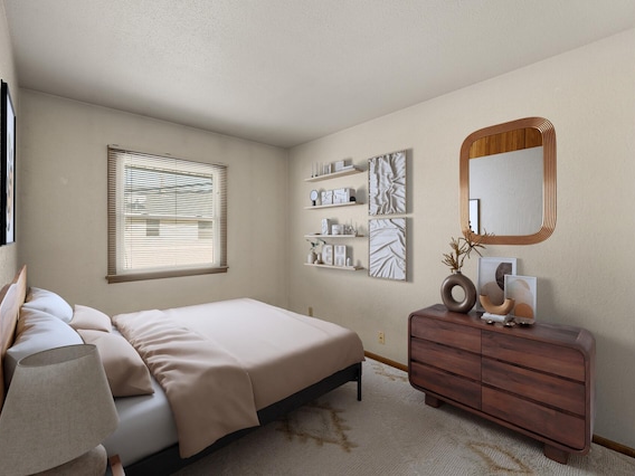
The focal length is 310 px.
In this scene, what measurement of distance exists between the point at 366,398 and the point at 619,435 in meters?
1.68

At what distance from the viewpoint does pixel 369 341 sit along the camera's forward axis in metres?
3.63

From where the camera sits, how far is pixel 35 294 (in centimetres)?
224

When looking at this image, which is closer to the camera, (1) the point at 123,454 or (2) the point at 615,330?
(1) the point at 123,454

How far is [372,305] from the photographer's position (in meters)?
3.59

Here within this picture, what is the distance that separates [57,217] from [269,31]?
2543mm

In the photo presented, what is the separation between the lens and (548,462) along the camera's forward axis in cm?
197

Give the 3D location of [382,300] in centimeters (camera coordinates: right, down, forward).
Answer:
(72, 68, 348)

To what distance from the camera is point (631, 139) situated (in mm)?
2058

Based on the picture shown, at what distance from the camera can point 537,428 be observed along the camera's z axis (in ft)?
6.57

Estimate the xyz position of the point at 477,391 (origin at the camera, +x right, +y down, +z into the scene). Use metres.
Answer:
(1.14, 1.09, 2.26)

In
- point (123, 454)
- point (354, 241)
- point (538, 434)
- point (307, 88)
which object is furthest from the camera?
point (354, 241)

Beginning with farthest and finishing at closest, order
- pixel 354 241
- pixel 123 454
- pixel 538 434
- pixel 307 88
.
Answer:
pixel 354 241
pixel 307 88
pixel 538 434
pixel 123 454

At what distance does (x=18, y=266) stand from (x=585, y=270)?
442 cm

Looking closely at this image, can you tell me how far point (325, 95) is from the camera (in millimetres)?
2942

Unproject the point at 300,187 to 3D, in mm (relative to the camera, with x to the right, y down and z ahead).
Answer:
(-251, -729, 4511)

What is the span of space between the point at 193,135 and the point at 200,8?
2.13 meters

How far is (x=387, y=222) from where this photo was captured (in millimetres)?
3388

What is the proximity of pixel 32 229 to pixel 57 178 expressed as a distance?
51 centimetres

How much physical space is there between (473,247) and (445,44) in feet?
5.26

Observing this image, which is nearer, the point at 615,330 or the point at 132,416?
the point at 132,416

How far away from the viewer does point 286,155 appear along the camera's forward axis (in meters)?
4.72
